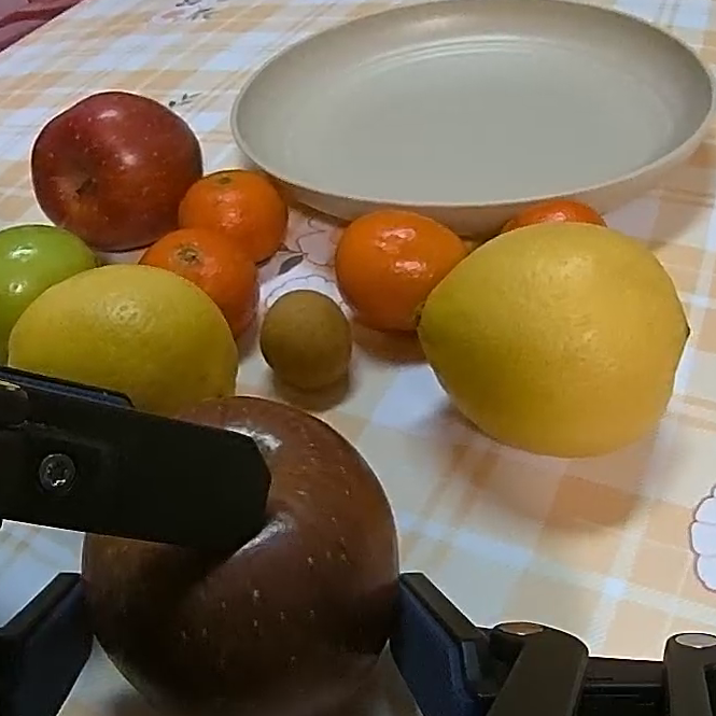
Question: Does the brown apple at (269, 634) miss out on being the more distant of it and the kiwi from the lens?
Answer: yes

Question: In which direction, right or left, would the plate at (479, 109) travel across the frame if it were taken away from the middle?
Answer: right

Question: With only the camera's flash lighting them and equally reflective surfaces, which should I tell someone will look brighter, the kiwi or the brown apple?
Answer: the brown apple

